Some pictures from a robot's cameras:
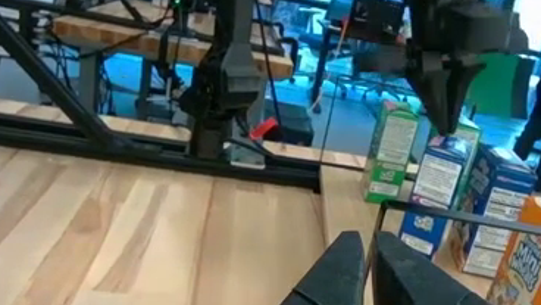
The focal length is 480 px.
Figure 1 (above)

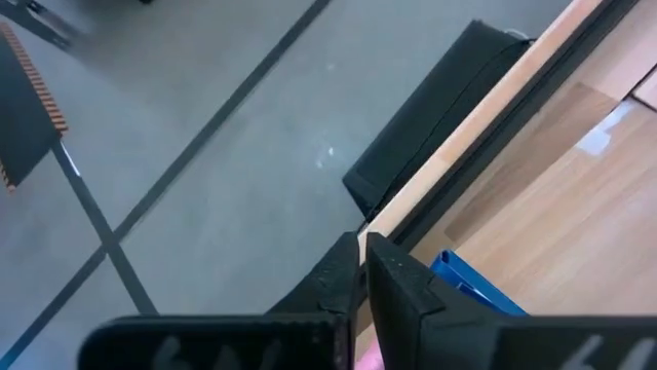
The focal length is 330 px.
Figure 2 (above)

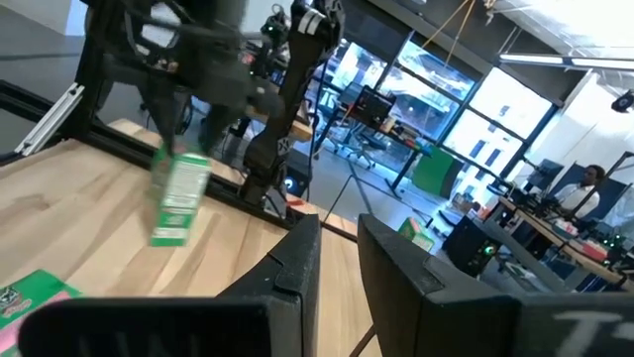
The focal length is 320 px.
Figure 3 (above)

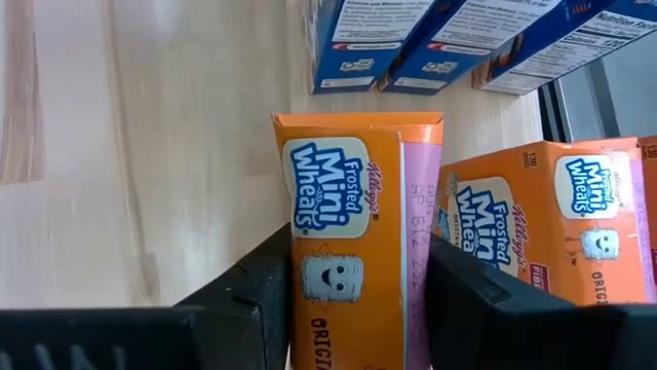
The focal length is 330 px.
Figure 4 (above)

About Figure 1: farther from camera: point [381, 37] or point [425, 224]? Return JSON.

{"answer": "point [381, 37]"}

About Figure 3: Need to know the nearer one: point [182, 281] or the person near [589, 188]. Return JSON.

{"answer": "point [182, 281]"}

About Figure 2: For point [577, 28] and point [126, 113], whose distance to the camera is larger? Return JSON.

{"answer": "point [126, 113]"}

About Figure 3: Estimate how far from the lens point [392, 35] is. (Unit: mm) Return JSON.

{"answer_mm": 4257}

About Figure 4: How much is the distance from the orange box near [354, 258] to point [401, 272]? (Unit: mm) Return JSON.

{"answer_mm": 11}

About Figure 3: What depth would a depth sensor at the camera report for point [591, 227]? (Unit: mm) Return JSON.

{"answer_mm": 3174}

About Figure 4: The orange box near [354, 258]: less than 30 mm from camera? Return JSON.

{"answer": false}

